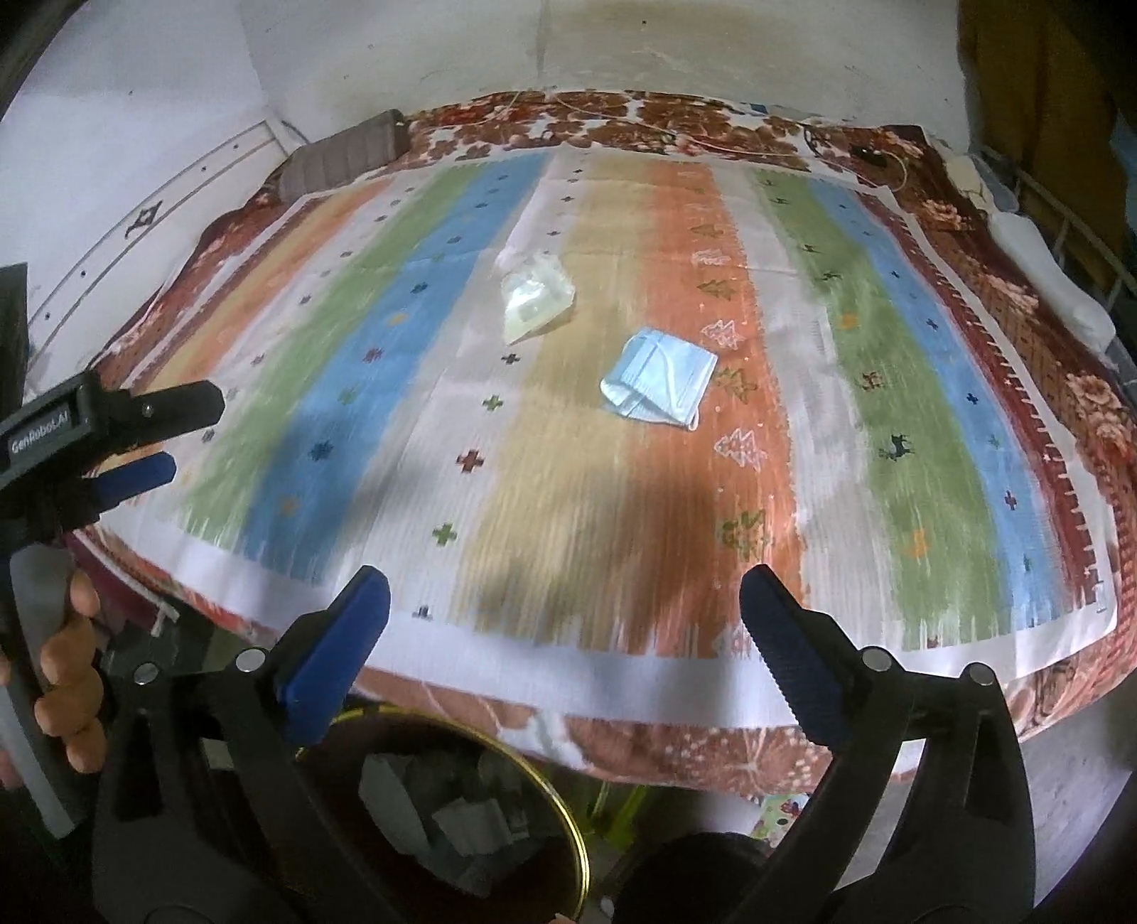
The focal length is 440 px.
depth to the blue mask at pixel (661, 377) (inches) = 12
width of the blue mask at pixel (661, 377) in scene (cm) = 7
